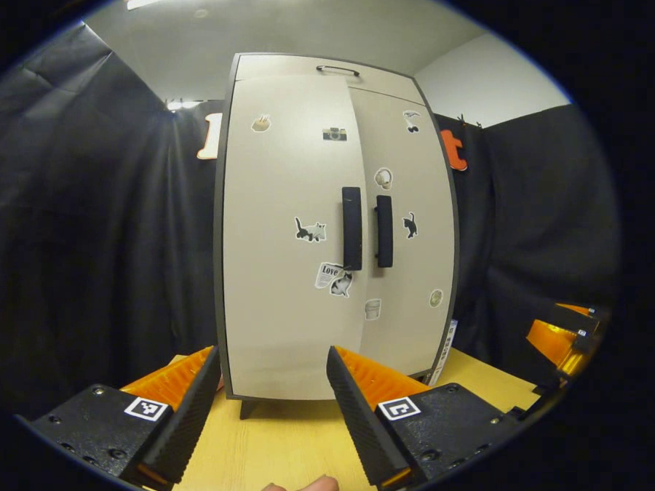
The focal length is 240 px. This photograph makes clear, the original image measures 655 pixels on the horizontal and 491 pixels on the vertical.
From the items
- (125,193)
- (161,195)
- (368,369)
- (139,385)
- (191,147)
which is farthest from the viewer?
(191,147)

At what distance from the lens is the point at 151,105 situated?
49.6 cm

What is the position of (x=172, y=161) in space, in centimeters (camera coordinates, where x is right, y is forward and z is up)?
(-64.3, 77.9, 42.4)

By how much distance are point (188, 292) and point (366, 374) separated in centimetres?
97.9

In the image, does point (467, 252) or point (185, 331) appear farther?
point (467, 252)

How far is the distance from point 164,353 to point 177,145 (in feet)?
3.323

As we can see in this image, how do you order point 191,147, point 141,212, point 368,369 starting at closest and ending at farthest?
point 368,369 → point 141,212 → point 191,147

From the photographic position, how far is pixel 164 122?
626mm

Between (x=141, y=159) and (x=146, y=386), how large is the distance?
77.7 cm

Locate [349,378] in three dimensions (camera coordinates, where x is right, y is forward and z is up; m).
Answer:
(0.015, 0.100, -0.075)

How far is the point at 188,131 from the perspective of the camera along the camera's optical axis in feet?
2.733

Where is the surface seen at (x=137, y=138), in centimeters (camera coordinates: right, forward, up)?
(-56.0, 46.7, 39.3)

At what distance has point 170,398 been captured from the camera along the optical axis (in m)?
0.061

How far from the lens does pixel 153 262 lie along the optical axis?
637 mm

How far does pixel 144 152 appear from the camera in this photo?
1.724 ft

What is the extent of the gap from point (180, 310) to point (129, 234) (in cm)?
44.3

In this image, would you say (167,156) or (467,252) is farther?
(467,252)

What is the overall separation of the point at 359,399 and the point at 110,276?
2.124 feet

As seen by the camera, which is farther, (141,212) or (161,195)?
(161,195)

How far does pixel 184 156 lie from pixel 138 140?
389 mm

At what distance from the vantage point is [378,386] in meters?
0.093

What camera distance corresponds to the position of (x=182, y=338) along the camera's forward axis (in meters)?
0.760

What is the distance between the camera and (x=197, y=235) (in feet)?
2.879
